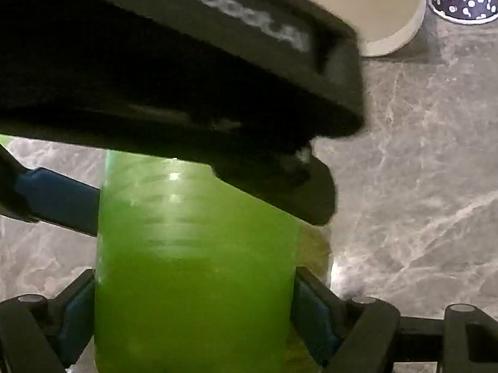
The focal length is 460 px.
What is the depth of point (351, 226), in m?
0.170
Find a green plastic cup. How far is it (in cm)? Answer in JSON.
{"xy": [196, 260], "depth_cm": 11.0}
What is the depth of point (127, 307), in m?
0.112
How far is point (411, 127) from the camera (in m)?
0.187
